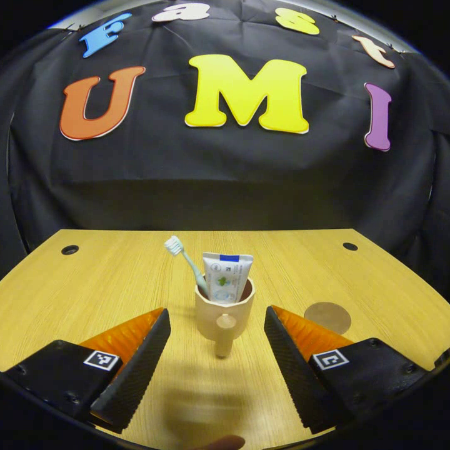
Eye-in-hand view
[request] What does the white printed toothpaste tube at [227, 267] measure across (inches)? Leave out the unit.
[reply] 1.5
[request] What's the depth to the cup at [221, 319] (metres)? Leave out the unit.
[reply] 0.177
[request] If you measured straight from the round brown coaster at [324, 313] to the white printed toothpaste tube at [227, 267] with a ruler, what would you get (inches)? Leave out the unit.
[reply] 9.1
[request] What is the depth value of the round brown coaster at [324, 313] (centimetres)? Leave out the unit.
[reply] 27.4
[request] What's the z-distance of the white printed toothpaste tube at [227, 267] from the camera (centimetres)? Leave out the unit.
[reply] 16.9
